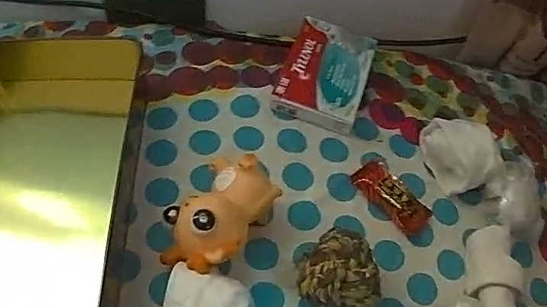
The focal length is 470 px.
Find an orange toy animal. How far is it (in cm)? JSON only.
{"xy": [211, 222], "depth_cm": 27.1}
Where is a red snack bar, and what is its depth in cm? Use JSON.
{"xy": [381, 188], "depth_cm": 32.0}
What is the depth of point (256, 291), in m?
0.300
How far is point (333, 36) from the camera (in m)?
0.386
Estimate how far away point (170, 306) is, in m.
0.260
